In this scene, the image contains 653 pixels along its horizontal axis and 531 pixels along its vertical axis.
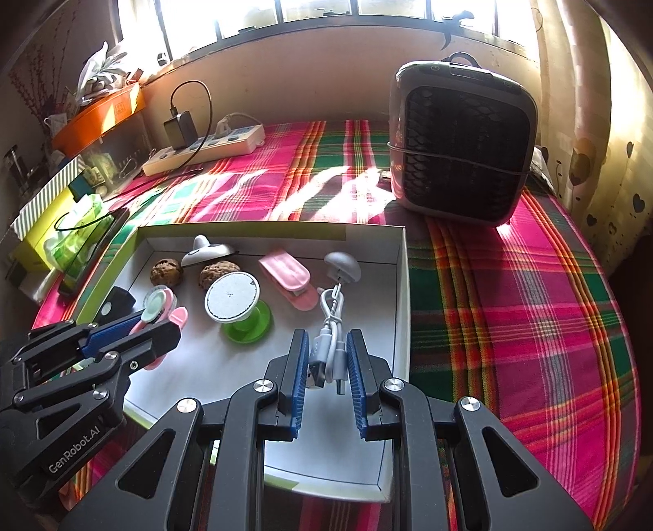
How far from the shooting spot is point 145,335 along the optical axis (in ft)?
0.349

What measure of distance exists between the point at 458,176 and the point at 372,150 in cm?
17.7

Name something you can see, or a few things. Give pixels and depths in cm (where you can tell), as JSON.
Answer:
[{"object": "bundled white USB cable", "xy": [333, 326]}, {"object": "pink clip", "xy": [287, 273], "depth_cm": 14.8}, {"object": "shallow white box", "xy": [402, 286]}, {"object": "small heater", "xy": [461, 150], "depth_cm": 14.3}]

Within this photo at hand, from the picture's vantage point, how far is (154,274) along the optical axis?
166 millimetres

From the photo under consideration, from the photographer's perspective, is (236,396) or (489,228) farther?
(489,228)

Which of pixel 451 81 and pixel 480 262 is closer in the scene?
pixel 451 81

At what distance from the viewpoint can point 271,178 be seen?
0.276 meters

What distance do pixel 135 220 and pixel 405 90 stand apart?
0.353 meters

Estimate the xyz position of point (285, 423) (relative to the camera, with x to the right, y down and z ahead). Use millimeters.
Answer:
(-12, 46, 67)

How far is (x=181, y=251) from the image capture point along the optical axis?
0.682 ft

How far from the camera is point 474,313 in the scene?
14.4cm

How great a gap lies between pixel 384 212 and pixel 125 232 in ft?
1.067

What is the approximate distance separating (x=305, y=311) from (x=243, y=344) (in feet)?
0.148

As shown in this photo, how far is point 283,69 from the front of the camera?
1.190 ft

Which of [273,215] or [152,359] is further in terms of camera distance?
[273,215]

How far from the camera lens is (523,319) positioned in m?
0.134

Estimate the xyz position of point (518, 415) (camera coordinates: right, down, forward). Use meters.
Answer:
(0.114, 0.083, 0.096)

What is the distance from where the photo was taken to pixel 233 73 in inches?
14.52
